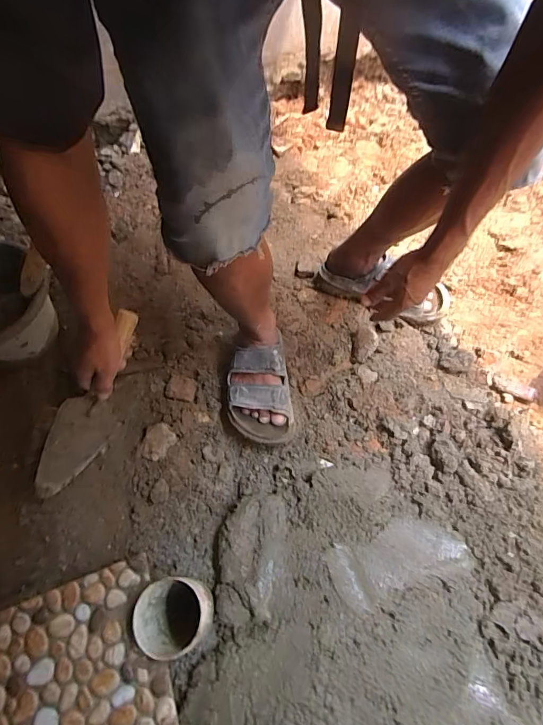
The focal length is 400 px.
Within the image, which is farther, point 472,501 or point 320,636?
point 472,501

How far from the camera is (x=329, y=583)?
550 millimetres

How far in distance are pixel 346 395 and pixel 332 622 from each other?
13.45 inches

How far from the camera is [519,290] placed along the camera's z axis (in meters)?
0.819

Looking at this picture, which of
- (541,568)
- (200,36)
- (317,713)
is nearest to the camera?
(200,36)

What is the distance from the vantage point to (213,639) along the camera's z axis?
54.9 cm

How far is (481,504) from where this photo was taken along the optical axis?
23.66 inches

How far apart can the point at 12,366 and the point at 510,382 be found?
0.948 m

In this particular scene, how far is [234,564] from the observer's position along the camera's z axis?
1.867 ft

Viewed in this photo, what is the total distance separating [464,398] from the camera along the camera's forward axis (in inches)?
26.95

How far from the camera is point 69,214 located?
1.308ft

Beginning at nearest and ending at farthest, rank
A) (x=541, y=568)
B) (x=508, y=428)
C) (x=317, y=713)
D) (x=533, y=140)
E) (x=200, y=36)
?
(x=200, y=36), (x=533, y=140), (x=317, y=713), (x=541, y=568), (x=508, y=428)

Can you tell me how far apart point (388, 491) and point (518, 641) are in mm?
231

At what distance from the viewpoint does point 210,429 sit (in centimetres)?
70.0

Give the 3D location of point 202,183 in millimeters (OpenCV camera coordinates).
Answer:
(-57, -149, 335)

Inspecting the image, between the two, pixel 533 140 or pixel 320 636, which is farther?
pixel 320 636

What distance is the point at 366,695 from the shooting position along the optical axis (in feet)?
1.612

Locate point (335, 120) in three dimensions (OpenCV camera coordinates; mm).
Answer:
(82, -310, 514)

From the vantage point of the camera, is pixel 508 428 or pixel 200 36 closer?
pixel 200 36

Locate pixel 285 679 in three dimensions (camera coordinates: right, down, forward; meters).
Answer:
(0.017, 0.396, 0.502)

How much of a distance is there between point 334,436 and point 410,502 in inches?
6.03

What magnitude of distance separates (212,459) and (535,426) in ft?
1.781

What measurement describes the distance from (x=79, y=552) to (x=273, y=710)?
1.146 feet
